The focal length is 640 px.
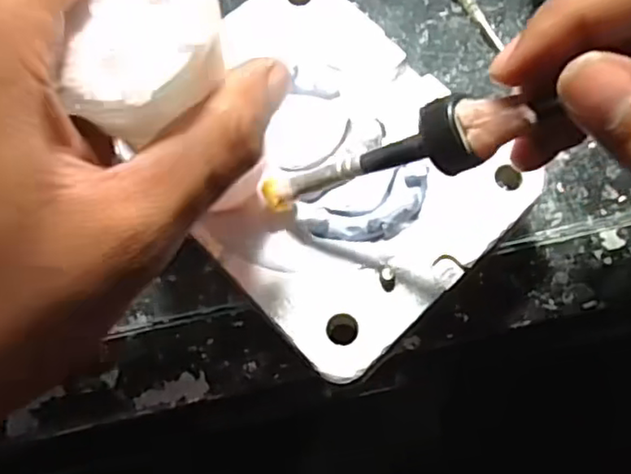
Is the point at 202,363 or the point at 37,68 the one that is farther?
the point at 202,363

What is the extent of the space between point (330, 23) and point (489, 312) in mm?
133

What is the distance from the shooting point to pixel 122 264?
0.144m

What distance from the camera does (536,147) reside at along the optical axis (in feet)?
0.604

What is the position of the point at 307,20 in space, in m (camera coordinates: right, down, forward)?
(-0.003, -0.088, 0.257)

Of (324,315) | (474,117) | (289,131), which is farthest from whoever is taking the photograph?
(289,131)

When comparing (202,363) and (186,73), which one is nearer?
(186,73)

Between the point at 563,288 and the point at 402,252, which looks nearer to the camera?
the point at 402,252

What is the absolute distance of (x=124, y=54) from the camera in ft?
0.491

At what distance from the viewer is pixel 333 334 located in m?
0.212

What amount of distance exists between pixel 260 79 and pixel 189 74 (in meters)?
0.023

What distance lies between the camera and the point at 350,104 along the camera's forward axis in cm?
24.4

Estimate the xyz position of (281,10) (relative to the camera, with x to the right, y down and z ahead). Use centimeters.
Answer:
(-1.3, -9.2, 25.8)

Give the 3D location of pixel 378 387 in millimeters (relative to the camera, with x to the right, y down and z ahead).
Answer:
(38, 87, 373)

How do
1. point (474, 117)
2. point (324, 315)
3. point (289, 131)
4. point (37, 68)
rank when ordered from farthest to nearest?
point (289, 131) > point (324, 315) > point (474, 117) > point (37, 68)

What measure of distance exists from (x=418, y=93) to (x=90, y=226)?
0.144 meters

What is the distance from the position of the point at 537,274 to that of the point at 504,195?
4.7 centimetres

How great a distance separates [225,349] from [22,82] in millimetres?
144

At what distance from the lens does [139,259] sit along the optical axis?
0.146m

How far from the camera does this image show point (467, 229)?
0.733 feet

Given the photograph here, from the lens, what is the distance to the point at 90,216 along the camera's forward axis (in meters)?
0.140

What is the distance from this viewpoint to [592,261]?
25.5 cm

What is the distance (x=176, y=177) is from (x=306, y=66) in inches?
4.66
